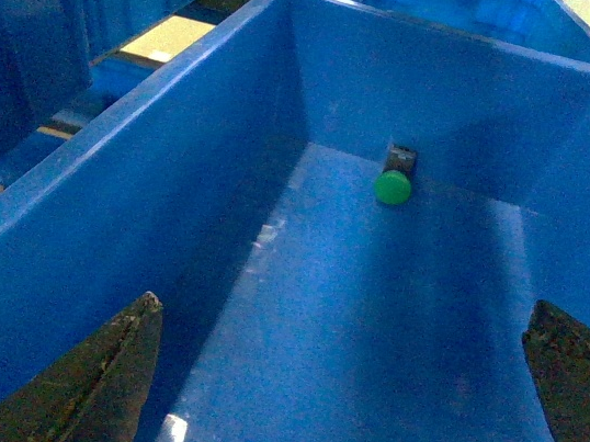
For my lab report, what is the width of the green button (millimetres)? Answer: 36
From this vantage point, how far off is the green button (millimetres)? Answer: 454
